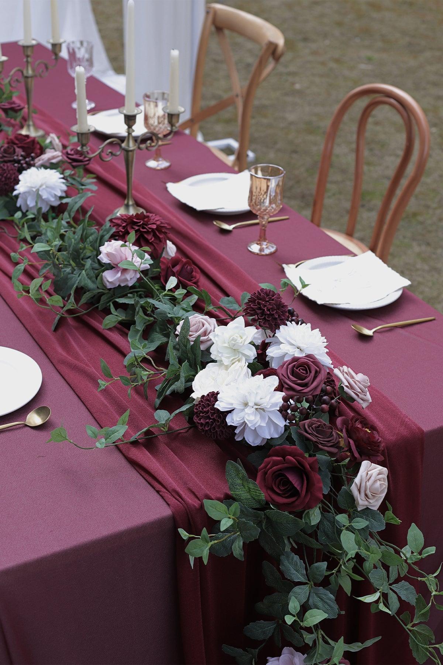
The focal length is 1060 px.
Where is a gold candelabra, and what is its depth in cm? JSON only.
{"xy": [127, 149], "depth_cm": 222.1}
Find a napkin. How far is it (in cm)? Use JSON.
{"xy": [348, 280], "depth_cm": 212.0}
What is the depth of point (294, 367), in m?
1.698
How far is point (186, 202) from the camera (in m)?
2.391
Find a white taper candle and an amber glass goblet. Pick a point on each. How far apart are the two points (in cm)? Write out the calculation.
White taper candle: at (81, 99), depth ≈ 212.2 cm
Amber glass goblet: at (265, 201), depth ≈ 219.1 cm
Gap across the image ≈ 42.1 cm
Depth gap = 219.1 - 212.2 = 6.9 cm
Total distance = sqrt(gap across the image^2 + depth gap^2) = sqrt(42.1^2 + 6.9^2) = 42.7 cm
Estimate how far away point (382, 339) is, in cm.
199.1
